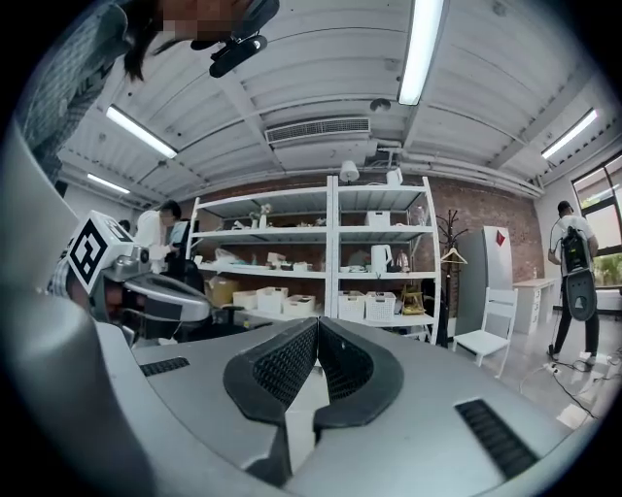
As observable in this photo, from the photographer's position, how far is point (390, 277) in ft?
3.881

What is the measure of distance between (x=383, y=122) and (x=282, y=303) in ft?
8.099

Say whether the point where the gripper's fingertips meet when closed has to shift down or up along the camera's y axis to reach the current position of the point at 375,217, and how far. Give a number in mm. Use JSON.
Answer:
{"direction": "up", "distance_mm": 383}

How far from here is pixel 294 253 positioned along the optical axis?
2.023 m

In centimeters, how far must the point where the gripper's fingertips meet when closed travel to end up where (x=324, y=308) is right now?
166.3

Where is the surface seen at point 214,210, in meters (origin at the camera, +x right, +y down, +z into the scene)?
(-1.531, -0.577, 1.896)

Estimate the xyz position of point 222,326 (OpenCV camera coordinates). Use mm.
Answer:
(-931, 769, 1197)

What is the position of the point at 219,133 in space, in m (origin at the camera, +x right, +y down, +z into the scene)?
(-1.444, -1.709, 1.598)

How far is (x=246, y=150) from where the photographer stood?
204.0 centimetres

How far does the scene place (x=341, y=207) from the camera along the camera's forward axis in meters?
1.844

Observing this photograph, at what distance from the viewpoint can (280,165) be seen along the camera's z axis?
212.9 centimetres

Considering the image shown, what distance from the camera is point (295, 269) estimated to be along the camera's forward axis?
138.7 centimetres

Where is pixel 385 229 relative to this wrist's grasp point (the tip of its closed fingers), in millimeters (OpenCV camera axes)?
(628, -227, 1147)

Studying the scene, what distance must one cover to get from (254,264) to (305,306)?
3.386 ft

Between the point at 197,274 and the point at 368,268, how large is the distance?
1790 millimetres

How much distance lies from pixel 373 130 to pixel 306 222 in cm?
159.6

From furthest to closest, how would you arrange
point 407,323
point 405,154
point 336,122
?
point 405,154
point 336,122
point 407,323

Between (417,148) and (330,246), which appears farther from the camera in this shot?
(417,148)

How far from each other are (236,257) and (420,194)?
90.65 inches

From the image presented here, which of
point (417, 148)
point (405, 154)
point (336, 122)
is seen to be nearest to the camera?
point (336, 122)

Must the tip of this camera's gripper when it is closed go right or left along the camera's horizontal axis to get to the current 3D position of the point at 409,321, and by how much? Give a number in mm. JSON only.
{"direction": "right", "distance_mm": 828}

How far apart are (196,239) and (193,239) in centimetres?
5.2

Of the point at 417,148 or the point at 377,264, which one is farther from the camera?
the point at 417,148

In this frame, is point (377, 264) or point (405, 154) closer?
point (377, 264)

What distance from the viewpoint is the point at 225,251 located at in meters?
1.704

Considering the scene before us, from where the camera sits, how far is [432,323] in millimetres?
1041

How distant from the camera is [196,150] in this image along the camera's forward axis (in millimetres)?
1845
